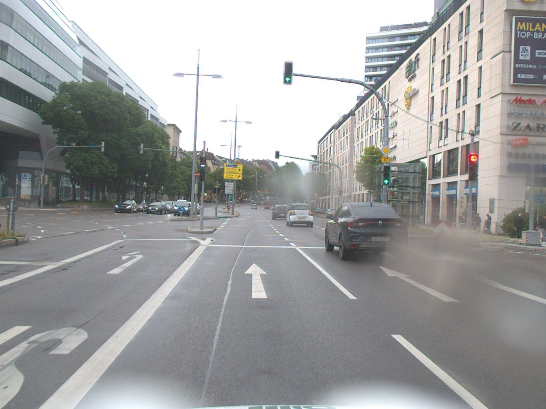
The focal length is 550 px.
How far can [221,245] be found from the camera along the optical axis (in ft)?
63.0

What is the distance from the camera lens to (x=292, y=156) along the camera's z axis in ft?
180

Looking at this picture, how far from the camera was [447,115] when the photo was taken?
58.5 m

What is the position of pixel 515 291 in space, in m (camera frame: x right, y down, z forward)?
(4.46, 1.54, 10.23)

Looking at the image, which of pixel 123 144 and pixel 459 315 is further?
pixel 123 144

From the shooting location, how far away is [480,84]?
50.4 meters

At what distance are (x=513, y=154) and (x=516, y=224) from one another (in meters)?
8.46

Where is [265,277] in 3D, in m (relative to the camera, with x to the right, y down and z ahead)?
(-0.16, 1.44, 11.44)

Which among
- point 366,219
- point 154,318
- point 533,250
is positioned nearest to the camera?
point 154,318

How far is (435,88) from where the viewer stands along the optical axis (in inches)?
2475

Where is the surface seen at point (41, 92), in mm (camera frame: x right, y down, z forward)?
(-29408, -13499, 69243)

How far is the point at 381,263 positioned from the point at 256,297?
6138 millimetres

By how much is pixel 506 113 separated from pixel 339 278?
3906 centimetres

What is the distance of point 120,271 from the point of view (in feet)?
39.2

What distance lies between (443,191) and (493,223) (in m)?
13.2

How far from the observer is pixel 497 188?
1796 inches

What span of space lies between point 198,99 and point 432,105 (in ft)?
96.6

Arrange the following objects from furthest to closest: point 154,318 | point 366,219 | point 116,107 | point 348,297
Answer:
point 116,107
point 366,219
point 348,297
point 154,318

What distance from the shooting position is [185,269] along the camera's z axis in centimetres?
1252

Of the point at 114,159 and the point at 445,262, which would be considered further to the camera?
the point at 114,159

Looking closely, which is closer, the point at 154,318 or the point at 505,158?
the point at 154,318

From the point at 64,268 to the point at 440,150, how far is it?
53.8 m

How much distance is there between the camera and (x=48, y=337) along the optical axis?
20.4 ft
